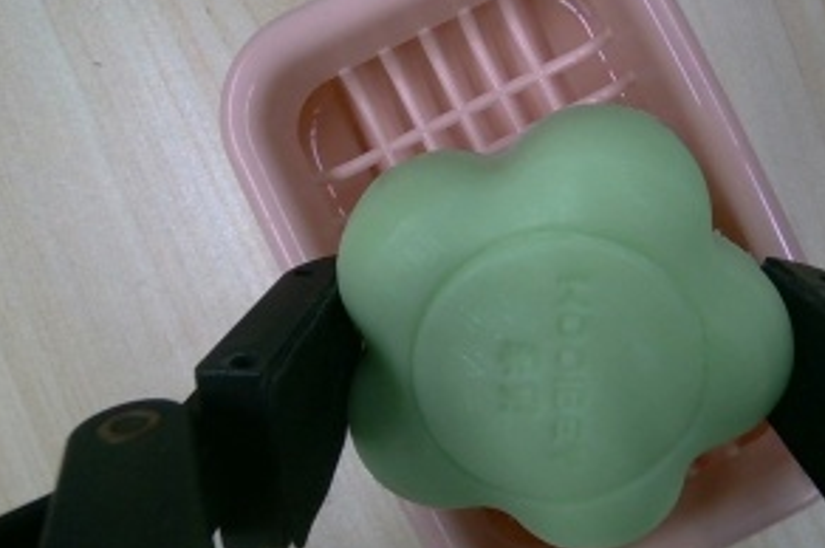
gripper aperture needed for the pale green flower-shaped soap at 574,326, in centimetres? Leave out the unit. 5.7
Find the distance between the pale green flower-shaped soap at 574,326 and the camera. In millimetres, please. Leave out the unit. 70
